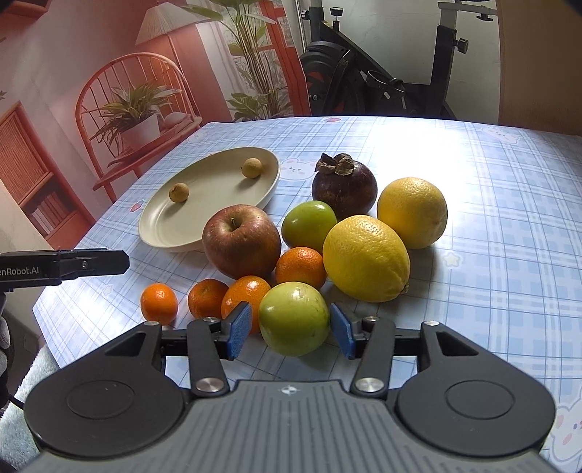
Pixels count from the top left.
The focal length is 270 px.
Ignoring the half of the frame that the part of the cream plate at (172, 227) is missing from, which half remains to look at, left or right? left
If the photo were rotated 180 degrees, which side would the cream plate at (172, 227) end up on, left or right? right
